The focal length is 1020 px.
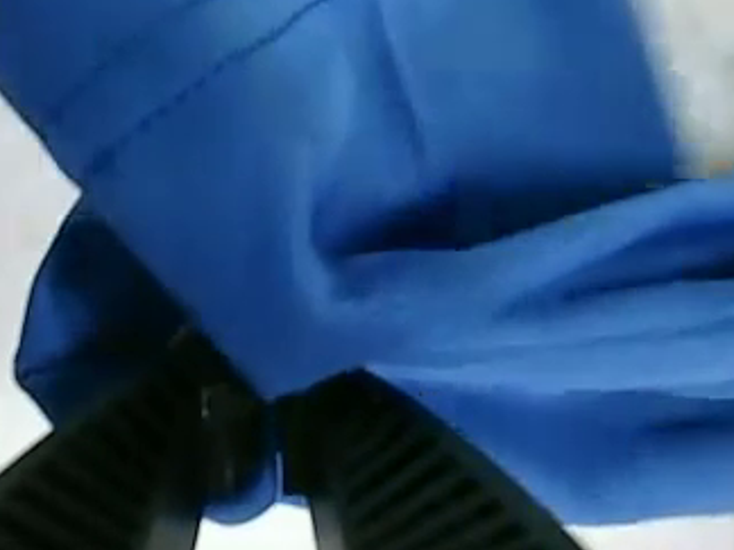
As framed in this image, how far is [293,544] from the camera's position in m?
0.246

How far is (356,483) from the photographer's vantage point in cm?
10.8

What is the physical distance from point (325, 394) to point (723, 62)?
13.2cm

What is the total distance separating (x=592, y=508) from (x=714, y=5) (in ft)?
0.339

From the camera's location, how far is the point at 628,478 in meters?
0.195

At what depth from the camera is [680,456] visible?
0.198 m

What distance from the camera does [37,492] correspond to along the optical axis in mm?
100

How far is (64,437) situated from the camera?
109mm

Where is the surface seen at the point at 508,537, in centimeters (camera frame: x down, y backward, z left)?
(2.4, -9.8, -1.3)

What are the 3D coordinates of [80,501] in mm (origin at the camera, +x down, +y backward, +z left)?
(22, -100, 28)

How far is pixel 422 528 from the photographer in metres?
0.100

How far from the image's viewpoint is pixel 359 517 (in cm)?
10.3

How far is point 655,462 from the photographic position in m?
0.197

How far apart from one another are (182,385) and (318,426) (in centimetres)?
1.7

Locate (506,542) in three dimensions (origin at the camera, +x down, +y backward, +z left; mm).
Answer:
(25, -97, -13)
